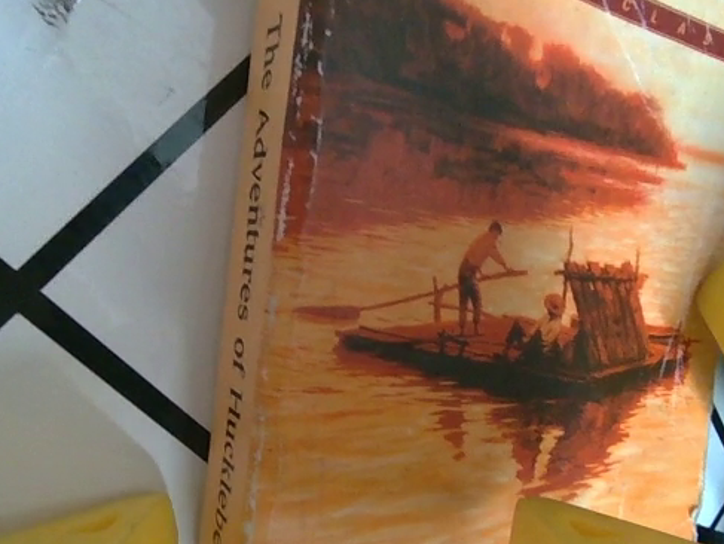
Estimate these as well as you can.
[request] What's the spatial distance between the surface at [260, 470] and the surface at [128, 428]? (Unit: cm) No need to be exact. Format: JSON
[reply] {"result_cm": 2}
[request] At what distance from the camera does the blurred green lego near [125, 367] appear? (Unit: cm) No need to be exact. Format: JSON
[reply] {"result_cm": null}
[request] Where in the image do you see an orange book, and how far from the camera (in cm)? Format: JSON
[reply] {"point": [458, 321], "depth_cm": 9}
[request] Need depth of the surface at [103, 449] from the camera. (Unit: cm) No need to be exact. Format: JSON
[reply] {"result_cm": 8}
